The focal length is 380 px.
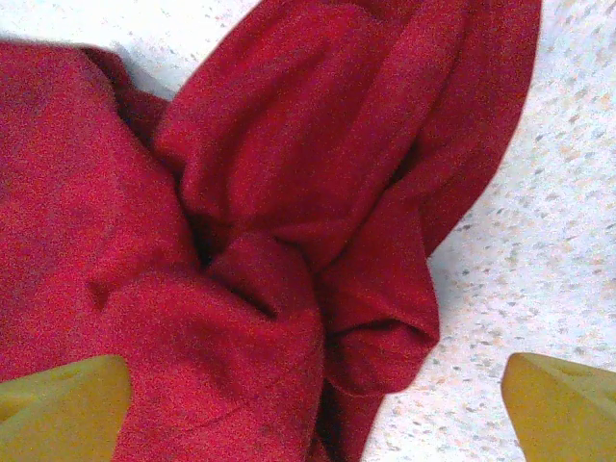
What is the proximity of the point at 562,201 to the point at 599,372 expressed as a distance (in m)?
0.102

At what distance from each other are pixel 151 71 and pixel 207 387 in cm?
20.8

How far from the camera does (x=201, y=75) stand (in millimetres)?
181

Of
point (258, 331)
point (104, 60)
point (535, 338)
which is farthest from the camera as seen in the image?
point (104, 60)

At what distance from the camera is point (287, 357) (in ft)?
0.437

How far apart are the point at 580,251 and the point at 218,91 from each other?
172 mm

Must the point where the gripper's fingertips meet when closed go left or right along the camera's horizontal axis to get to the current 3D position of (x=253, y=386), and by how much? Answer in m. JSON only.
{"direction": "left", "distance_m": 0.021}

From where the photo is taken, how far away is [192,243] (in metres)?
0.169

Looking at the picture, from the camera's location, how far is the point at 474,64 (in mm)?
169

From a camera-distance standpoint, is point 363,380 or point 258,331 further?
point 363,380

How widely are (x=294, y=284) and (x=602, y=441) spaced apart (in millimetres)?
98

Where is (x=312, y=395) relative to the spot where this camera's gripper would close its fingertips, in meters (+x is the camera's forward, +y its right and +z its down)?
(0.046, 0.000, 0.025)

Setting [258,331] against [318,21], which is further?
[318,21]

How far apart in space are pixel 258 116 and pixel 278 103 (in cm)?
1.1

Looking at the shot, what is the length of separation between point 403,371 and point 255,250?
8.2cm

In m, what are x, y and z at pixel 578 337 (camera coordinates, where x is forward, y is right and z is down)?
(0.149, 0.108, 0.041)

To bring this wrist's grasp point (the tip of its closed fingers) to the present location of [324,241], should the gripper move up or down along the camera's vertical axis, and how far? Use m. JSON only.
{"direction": "up", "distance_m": 0.032}

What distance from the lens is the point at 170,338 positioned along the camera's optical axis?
0.137 meters

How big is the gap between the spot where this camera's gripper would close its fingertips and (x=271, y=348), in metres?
0.043

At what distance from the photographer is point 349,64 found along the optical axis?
169 mm

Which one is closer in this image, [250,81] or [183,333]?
[183,333]

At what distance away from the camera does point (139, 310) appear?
0.138 metres

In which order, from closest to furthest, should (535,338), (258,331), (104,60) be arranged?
(258,331)
(535,338)
(104,60)

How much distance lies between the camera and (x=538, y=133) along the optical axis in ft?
0.539

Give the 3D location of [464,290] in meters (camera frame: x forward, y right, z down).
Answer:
(0.166, 0.068, 0.024)

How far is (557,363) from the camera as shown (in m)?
0.082

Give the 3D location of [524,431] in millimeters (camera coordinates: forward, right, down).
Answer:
(85, 49, 45)
